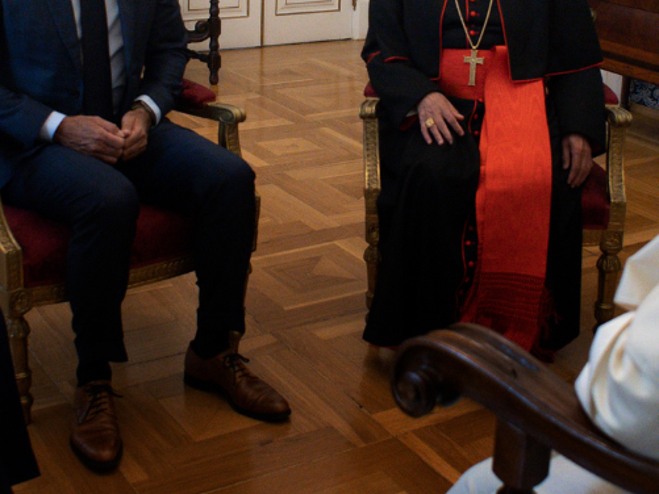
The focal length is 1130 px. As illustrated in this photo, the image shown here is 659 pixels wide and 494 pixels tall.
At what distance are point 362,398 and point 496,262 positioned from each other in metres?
0.52

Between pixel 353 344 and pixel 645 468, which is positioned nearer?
pixel 645 468

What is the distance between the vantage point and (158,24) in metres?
3.04

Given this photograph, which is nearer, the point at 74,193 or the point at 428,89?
the point at 74,193

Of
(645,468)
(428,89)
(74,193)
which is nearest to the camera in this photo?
(645,468)

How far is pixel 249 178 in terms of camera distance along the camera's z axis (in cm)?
279

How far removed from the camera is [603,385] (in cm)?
127

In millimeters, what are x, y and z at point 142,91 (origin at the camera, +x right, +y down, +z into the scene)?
(-494, -413, 2954)

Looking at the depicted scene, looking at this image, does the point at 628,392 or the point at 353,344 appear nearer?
the point at 628,392

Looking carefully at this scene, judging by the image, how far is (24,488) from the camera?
2511 mm

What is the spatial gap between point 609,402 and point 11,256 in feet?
5.42

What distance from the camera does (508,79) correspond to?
316 centimetres

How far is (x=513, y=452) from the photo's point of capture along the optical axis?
131cm

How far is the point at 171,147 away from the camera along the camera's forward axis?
285cm

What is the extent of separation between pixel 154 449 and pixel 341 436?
44 cm

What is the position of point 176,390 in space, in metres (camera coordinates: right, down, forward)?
(-0.39, 0.36, 2.93)

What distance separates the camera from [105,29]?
2857 mm

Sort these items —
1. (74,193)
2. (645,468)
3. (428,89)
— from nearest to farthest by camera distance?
1. (645,468)
2. (74,193)
3. (428,89)

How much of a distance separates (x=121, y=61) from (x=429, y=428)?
122 centimetres

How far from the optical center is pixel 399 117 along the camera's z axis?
3104 mm

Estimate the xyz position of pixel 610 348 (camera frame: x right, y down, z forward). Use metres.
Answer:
(0.32, 0.11, 1.29)

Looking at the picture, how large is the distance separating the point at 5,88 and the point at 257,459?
109 centimetres

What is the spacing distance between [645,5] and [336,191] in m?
1.69
